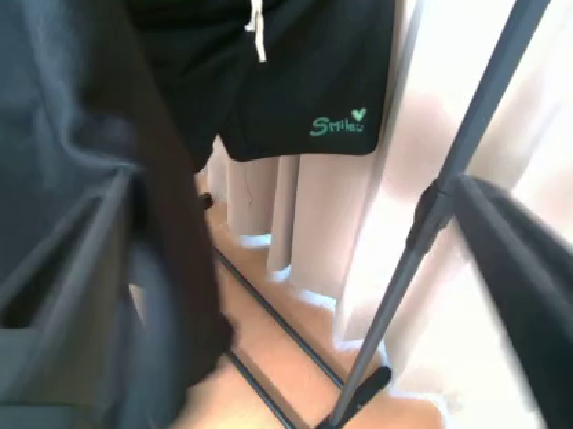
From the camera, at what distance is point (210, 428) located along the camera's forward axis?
108.4 cm

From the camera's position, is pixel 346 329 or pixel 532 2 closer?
pixel 532 2

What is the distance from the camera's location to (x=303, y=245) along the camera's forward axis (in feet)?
3.82

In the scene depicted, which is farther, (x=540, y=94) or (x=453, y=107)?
(x=453, y=107)

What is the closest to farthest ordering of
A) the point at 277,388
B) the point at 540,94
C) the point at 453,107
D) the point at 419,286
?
the point at 540,94 → the point at 453,107 → the point at 419,286 → the point at 277,388

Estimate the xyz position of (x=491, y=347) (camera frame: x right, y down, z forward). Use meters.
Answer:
(0.394, 0.257, 0.879)

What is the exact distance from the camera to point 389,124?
0.71m

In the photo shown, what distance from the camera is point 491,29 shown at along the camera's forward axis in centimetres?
54.0

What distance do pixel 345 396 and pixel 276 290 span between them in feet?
1.51

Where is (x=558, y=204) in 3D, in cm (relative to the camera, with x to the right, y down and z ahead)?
(35.9, -1.4, 60.4)

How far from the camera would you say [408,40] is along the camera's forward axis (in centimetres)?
57.3

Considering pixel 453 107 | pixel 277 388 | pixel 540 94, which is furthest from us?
pixel 277 388

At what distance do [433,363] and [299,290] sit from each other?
1.440 feet

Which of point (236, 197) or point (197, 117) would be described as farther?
point (236, 197)

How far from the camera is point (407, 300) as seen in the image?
97.4 cm

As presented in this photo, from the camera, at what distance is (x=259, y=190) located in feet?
3.74

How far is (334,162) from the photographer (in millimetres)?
892

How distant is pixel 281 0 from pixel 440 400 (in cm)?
103.7

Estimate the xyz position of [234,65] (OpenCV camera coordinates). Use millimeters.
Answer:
(-72, -205, 600)

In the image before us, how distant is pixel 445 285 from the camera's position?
0.80 meters

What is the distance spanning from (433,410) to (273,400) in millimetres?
410

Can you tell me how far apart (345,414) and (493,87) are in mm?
970

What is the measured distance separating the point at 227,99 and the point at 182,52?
9.9 centimetres
